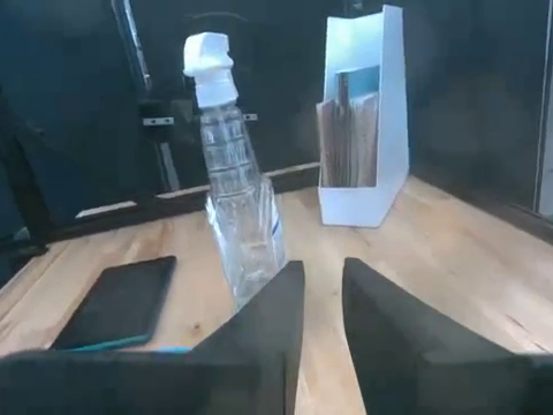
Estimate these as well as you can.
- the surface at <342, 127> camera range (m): 0.53
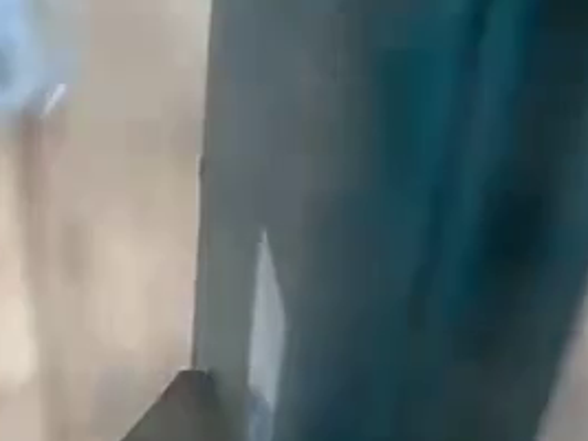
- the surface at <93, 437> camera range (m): 0.26
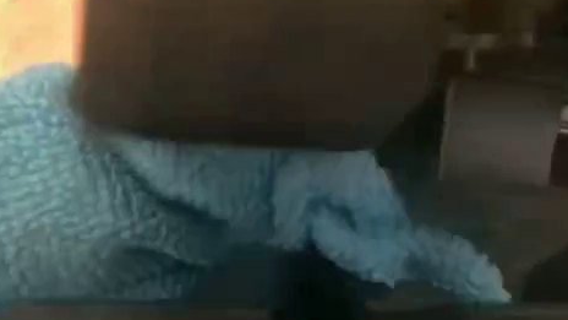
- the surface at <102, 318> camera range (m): 0.03
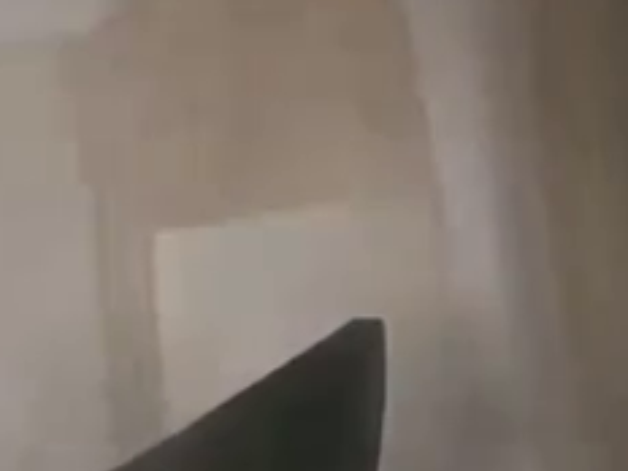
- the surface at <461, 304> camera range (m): 0.13
